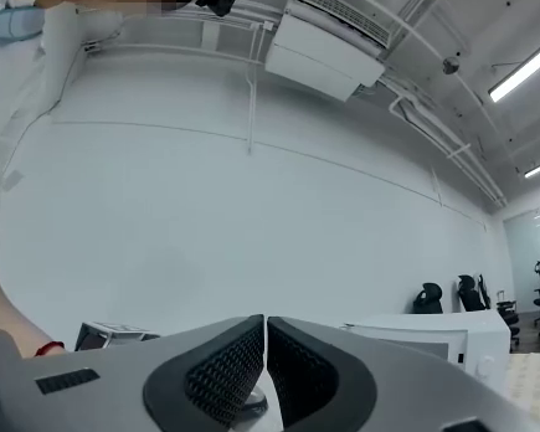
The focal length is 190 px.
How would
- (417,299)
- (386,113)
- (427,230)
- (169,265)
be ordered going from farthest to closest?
(386,113), (427,230), (417,299), (169,265)

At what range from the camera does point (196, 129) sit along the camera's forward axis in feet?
3.967

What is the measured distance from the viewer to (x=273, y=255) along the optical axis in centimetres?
109.0

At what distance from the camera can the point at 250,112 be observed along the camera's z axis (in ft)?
4.655

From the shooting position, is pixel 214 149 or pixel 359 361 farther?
pixel 214 149

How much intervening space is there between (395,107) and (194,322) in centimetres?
266.2

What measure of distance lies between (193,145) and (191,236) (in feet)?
2.032

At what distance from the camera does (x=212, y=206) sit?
1062mm

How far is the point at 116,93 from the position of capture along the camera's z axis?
3.591 ft

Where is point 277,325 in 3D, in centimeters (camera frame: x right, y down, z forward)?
(0.4, 5.9, 9.1)

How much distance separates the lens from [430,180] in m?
2.242

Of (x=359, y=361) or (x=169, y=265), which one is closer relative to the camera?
(x=359, y=361)

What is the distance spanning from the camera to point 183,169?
1.080 meters

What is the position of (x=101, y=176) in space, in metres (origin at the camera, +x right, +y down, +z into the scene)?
(-1.013, -0.246, 0.887)

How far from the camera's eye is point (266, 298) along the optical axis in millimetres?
987

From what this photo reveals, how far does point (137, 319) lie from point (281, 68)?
210.7 centimetres

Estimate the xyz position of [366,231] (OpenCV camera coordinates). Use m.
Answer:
(0.796, 0.123, 1.436)

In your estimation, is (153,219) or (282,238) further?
(282,238)

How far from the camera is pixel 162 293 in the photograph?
81.6 cm

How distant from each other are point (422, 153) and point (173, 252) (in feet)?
11.565

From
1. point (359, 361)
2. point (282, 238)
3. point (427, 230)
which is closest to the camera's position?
point (359, 361)

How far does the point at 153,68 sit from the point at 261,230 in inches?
69.09

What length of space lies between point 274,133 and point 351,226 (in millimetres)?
957
